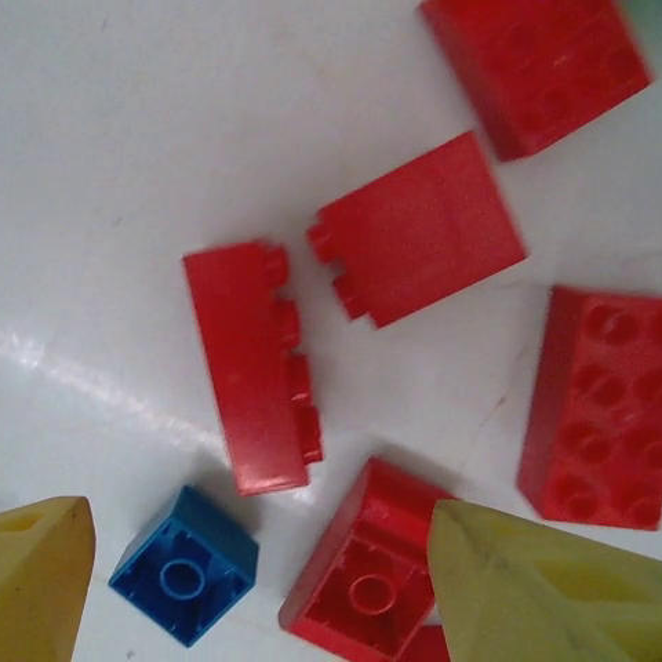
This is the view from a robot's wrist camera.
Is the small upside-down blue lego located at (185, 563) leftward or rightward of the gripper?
That's left.
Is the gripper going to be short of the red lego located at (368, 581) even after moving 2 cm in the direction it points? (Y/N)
Y
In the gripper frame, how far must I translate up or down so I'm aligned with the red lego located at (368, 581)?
Move the gripper 62 mm down.
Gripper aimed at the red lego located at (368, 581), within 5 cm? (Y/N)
N
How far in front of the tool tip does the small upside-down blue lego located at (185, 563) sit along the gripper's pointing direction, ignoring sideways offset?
Approx. 40 mm.
